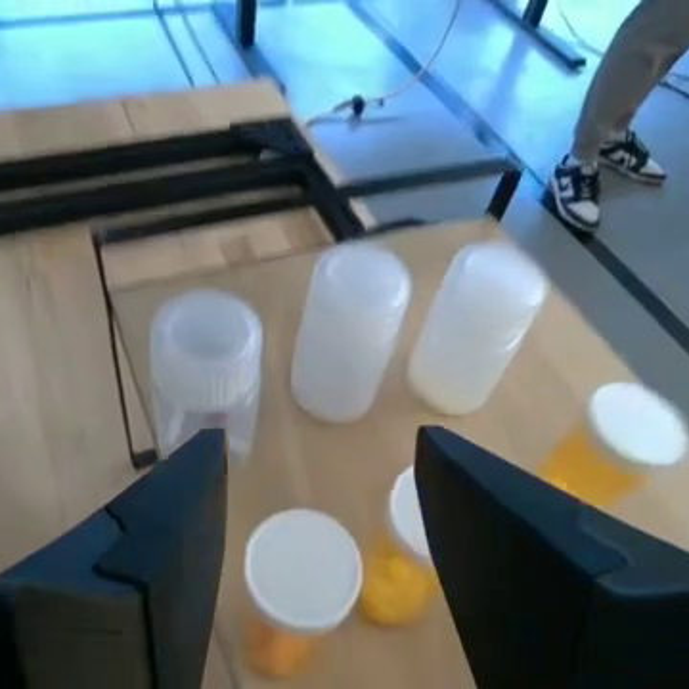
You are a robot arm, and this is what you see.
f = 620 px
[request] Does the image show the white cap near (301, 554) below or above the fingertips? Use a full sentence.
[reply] In the image, the white cap near (301, 554) is below the fingertips.
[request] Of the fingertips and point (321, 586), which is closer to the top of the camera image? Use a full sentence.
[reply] The fingertips are closer to the top edge than point (321, 586).
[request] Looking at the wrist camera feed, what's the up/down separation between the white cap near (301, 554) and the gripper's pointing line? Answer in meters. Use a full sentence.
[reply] The gripper's vertical error to the white cap near (301, 554), expressed in its own frame, is 0.035 m down.
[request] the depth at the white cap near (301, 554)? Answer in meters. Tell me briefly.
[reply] The depth of the white cap near (301, 554) is 0.136 m.
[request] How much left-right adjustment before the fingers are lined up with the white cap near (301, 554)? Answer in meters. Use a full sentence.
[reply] The TCP must translate sideways to align with the white cap near (301, 554), by 0.004 m left.
